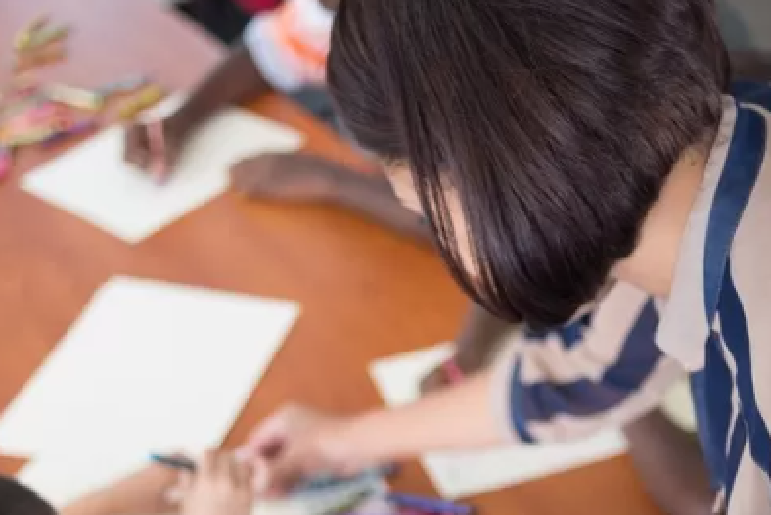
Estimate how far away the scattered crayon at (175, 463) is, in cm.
120.3
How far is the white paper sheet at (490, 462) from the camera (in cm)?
127.2
